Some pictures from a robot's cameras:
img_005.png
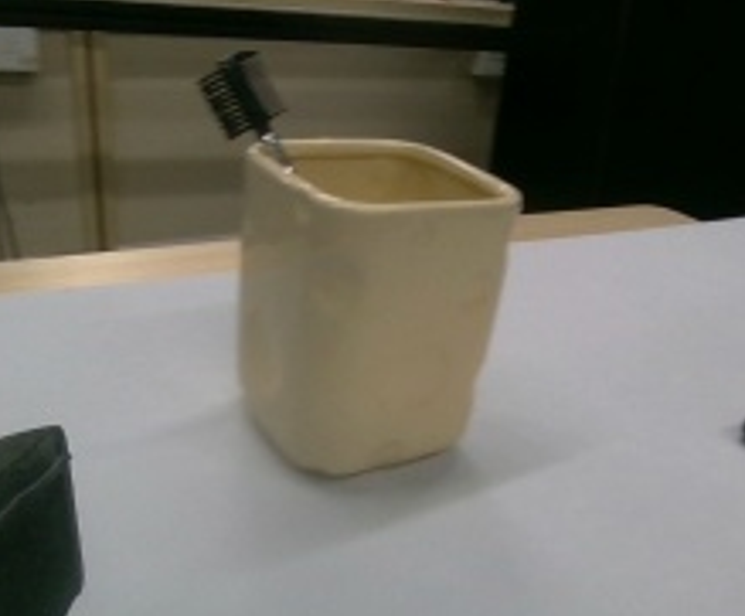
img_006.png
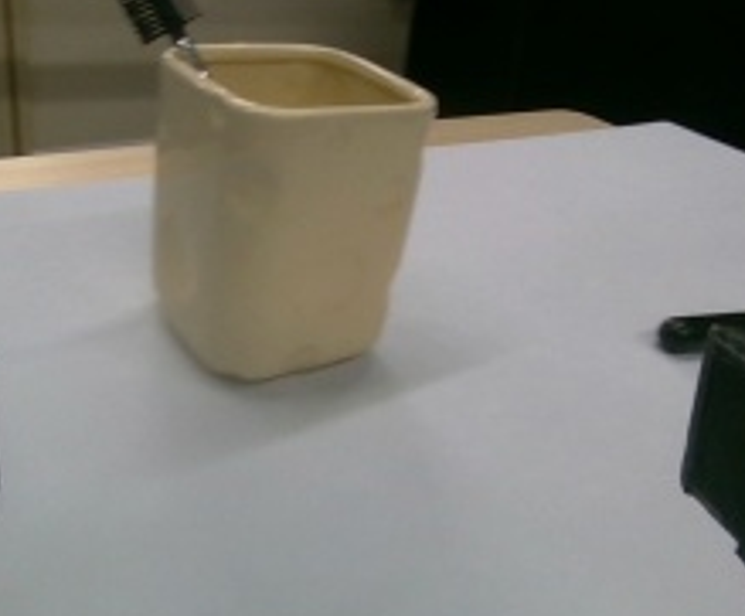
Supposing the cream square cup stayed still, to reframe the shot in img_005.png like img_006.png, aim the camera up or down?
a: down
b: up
a

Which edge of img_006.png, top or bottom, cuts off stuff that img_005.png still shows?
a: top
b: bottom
a

